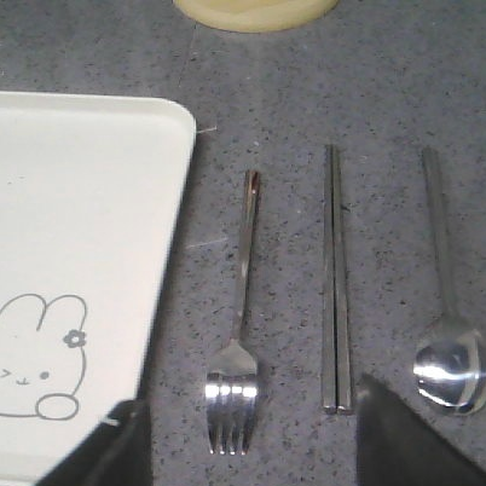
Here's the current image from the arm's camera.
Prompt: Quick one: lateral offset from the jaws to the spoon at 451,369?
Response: Right by 9.6 centimeters.

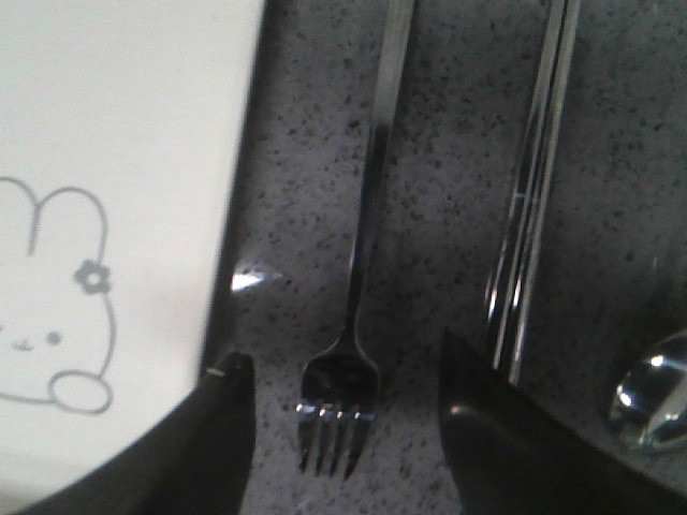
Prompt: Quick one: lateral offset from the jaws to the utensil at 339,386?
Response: Left by 0.4 centimeters.

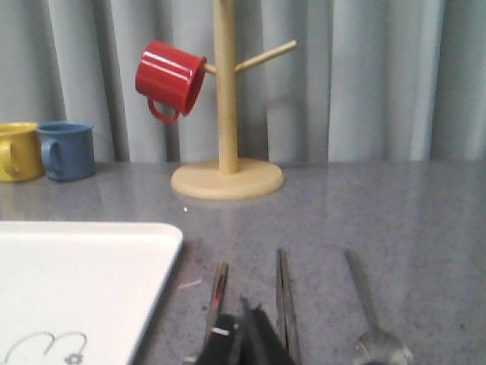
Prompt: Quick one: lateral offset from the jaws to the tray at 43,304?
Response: Left by 14.7 centimeters.

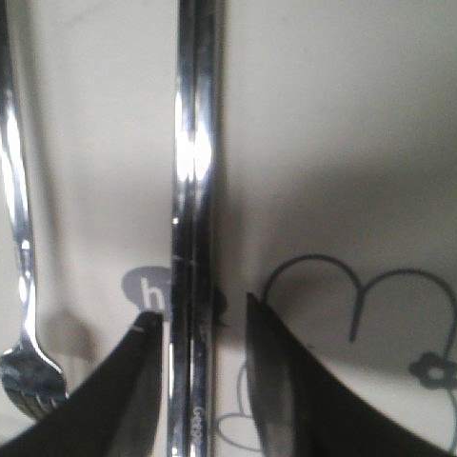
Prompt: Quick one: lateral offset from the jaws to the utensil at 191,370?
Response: Left by 0.5 centimeters.

